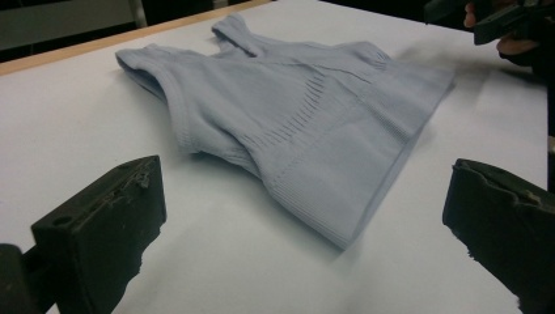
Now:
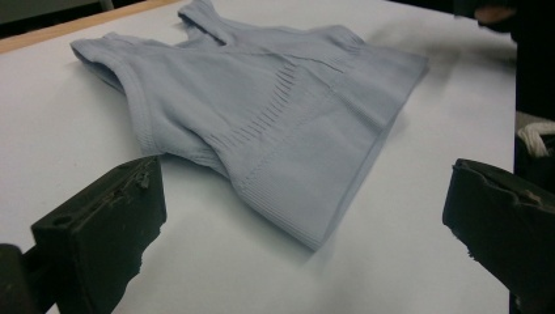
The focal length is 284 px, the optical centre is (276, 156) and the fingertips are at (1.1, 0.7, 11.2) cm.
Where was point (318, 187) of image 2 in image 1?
[346, 189]
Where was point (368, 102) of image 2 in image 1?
[395, 112]
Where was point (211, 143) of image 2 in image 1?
[244, 143]
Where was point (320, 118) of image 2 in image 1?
[348, 125]
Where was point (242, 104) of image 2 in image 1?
[274, 109]
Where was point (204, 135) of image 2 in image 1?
[238, 135]
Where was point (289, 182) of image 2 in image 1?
[319, 183]
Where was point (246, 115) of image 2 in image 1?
[277, 119]
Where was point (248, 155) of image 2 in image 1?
[279, 155]
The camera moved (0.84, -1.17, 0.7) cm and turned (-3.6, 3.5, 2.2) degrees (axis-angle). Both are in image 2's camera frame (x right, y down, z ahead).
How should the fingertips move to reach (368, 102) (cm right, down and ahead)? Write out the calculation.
Match in image 1: (395, 112)
Lens distortion: small
Corrected for the turn = (395, 112) rotated by (3.6, -3.5, -2.2) degrees = (374, 91)
Disparity in y = 91 - 102 = -11 px
Pixels from centre = 91 - 156 = -65 px
Depth = (focal length * move down - pixels from centre * move ahead) / disparity = (284 * (-1.17) - (-65) * 0.7) / (-11) = (-332.28 - (-45.5)) / (-11) = -286.78 / (-11) = 26.1 cm
Right of the camera = (x - centre x) * depth / focal length = (368 - 276) * 26.1 / 284 = 8.5 cm
Down from the camera = (y - centre y) * depth / focal length = (102 - 156) * 26.1 / 284 = -5.0 cm
Offset = (right, down, depth) - fingertips = (8.5, -5.0, 26.1) - (1.1, 0.7, 11.2) = (7.4, -5.7, 14.9) cm
Between the fingers? no
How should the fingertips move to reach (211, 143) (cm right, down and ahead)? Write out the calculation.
Match in image 1: (244, 143)
Lens distortion: small
Corrected for the turn = (244, 143) rotated by (3.6, -3.5, -2.2) degrees = (225, 126)
Disparity in y = 126 - 143 = -17 px
Pixels from centre = 126 - 156 = -30 px
Depth = (focal length * move down - pixels from centre * move ahead) / disparity = (284 * (-1.17) - (-30) * 0.7) / (-17) = (-332.28 - (-21)) / (-17) = -311.28 / (-17) = 18.3 cm
Right of the camera = (x - centre x) * depth / focal length = (211 - 276) * 18.3 / 284 = -4.2 cm
Down from the camera = (y - centre y) * depth / focal length = (143 - 156) * 18.3 / 284 = -0.8 cm
Offset = (right, down, depth) - fingertips = (-4.2, -0.8, 18.3) - (1.1, 0.7, 11.2) = (-5.3, -1.5, 7.1) cm
Between the fingers? no
